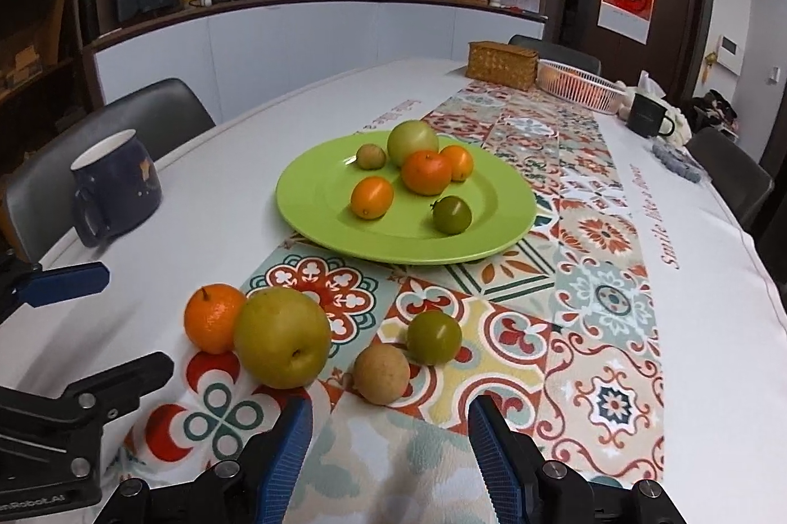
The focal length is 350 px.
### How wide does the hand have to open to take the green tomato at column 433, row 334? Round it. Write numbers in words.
Three centimetres

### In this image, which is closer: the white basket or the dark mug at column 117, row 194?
The dark mug

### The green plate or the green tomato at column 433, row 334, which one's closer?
The green tomato

